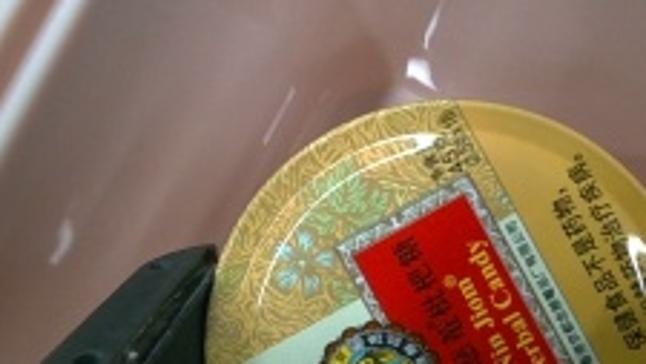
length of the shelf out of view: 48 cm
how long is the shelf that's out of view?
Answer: it's 48 cm long
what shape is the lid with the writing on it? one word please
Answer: round
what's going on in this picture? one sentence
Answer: a gold tin of herbal candy with a red label sits against a shiny pinkish surface, with a black gripper finger at its edge.
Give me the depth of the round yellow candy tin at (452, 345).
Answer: approx. 8.0 cm
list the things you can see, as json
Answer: ["herbal candy tin", "black gripper finger", "shiny pinkish surface"]
